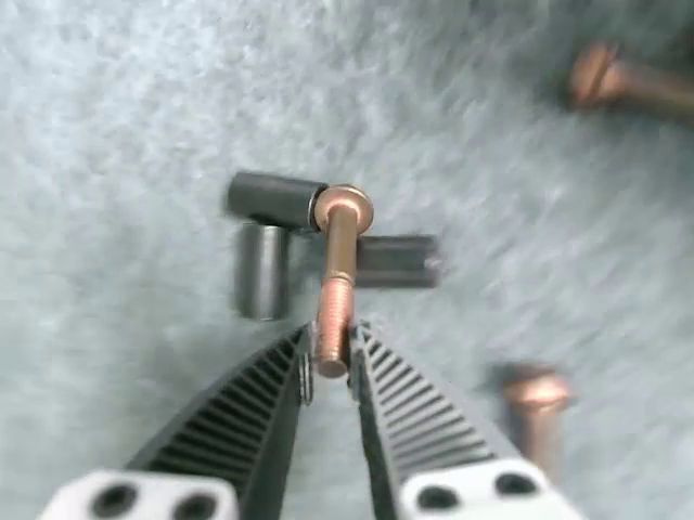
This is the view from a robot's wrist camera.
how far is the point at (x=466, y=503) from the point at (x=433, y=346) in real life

Roughly 10.3 cm.

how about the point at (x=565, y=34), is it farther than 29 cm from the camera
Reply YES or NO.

NO.

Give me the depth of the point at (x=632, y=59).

Roughly 15.1 cm.

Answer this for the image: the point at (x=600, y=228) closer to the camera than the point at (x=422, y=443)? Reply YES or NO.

NO.

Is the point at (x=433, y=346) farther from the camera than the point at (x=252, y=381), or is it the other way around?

The point at (x=433, y=346).

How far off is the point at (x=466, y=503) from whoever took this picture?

Roughly 6.9 cm.

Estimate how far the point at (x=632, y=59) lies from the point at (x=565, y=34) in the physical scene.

Roughly 2.2 cm.

